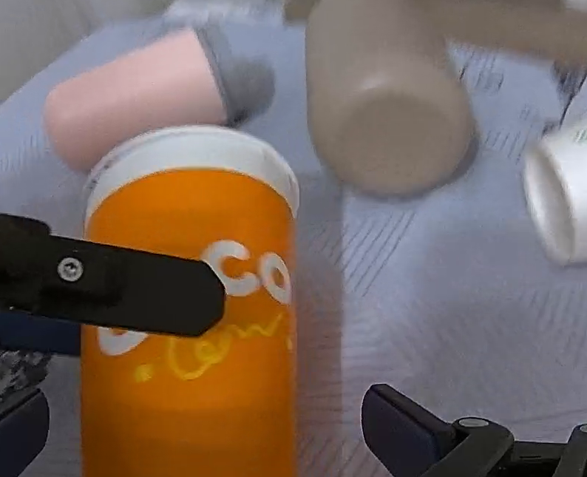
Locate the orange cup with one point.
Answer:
(188, 348)

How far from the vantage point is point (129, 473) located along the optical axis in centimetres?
12.6

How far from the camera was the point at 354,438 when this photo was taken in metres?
0.183

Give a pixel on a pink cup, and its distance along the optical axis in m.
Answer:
(130, 96), 0.294 m

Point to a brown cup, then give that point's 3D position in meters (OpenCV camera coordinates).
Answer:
[389,89], at (0.040, -0.061, 0.219)

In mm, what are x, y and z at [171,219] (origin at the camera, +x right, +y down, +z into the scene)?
(-35, -6, 158)

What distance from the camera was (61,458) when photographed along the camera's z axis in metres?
0.190

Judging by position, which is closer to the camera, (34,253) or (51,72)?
(34,253)

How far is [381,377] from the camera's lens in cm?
19.9

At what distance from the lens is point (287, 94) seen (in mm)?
348

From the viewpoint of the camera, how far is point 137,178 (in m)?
0.167

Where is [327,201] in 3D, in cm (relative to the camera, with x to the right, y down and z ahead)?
(1.7, -1.8, 27.1)

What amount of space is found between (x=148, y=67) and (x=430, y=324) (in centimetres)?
20.4

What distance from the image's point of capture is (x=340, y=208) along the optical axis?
265mm

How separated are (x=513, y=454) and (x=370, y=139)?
16.9cm

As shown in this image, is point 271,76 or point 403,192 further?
point 271,76

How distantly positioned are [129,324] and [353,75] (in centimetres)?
15.1

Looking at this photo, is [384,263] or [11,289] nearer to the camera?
[11,289]

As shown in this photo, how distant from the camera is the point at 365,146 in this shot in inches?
9.32

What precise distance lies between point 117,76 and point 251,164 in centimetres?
16.0
